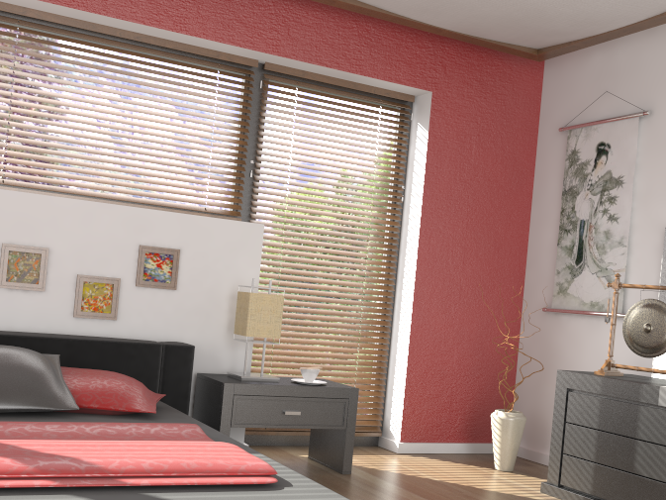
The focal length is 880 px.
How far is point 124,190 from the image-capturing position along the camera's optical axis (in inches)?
178

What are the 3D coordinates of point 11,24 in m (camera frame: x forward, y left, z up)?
(4.33, 1.55, 1.09)

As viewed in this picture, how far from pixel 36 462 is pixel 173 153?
2.68 meters

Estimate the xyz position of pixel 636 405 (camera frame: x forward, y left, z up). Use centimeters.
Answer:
(378, -133, -68)

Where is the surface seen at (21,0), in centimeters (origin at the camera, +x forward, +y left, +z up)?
(419, 145, 116)

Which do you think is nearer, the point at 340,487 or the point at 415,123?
the point at 340,487

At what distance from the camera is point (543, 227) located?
5.33 metres

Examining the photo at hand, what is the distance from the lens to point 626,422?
12.5 ft

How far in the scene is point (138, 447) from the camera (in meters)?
2.55

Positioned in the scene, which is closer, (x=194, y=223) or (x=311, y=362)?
(x=194, y=223)

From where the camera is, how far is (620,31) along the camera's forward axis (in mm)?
4556

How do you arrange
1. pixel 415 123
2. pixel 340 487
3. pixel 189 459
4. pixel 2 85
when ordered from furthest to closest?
pixel 415 123
pixel 2 85
pixel 340 487
pixel 189 459

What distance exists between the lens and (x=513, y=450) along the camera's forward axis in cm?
470

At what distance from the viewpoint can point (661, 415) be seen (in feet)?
12.0

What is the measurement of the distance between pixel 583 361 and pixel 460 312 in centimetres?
77

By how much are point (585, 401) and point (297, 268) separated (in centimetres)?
178

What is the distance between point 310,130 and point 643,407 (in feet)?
7.70

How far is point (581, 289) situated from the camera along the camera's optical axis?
4.94 m

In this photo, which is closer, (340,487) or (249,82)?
(340,487)

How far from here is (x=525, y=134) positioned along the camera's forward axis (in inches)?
214

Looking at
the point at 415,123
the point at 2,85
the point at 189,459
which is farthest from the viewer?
the point at 415,123

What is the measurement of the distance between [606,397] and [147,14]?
286cm

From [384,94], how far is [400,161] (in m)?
0.41
